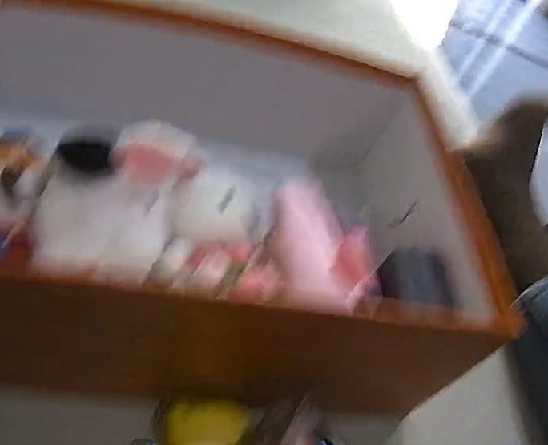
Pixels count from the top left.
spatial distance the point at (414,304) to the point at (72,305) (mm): 180
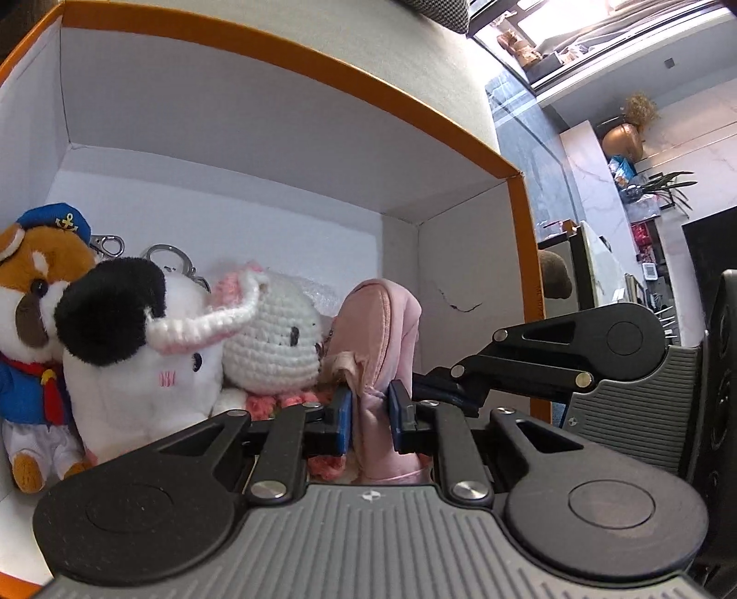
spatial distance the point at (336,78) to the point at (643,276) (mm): 2167
